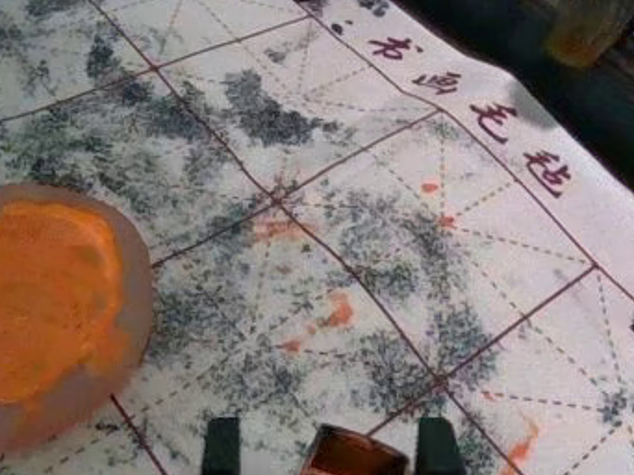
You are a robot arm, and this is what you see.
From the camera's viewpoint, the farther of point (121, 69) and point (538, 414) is point (121, 69).
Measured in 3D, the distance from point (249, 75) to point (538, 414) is 8 inches.
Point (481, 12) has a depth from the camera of 16 inches.
